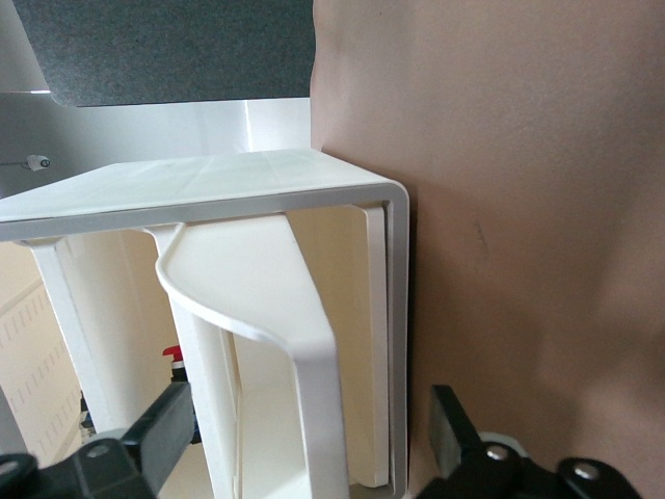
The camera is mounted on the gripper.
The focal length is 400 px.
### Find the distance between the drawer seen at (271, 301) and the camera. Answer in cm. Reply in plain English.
The drawer seen at (271, 301) appears at a camera distance of 14.7 cm.

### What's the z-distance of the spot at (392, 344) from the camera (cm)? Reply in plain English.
The spot at (392, 344) has a depth from the camera of 29.4 cm.

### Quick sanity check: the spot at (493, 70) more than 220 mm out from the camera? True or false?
false

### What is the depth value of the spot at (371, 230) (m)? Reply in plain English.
Looking through the camera, the spot at (371, 230) is about 0.270 m away.

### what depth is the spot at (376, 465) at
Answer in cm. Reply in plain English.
Relative to the camera, the spot at (376, 465) sits at a depth of 33.8 cm.

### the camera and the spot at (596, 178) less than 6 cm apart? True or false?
false

